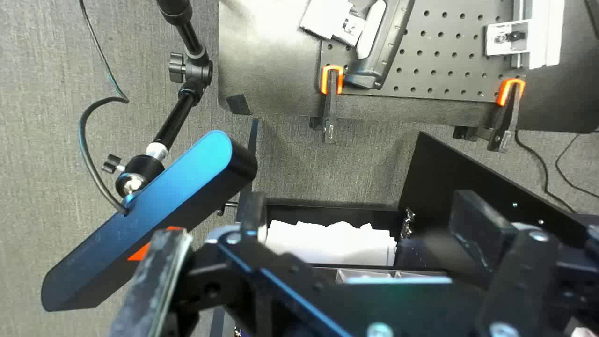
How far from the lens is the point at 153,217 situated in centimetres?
21.6

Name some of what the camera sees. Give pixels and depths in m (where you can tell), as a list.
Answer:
- table (275, 75): 0.478 m
- stand (173, 125)

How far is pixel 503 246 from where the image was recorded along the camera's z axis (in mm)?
125

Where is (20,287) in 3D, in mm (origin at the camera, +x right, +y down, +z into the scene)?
(-1169, 499, 1440)

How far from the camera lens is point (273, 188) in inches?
53.70

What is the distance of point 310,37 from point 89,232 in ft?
4.38

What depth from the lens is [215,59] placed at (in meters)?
1.19

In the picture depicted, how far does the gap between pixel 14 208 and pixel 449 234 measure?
5.100ft

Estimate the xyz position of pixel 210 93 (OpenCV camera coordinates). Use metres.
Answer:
(-0.316, -0.269, 1.224)

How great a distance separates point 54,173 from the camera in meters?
1.29

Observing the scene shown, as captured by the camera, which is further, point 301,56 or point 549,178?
point 549,178

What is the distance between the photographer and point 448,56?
460 mm

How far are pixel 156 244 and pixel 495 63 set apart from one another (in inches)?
19.52

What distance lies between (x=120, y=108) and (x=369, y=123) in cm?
90.1

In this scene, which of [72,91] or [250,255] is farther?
[72,91]

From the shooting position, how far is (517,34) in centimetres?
42.8

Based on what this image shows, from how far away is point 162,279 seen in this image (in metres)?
0.10

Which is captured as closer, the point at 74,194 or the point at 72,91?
the point at 72,91
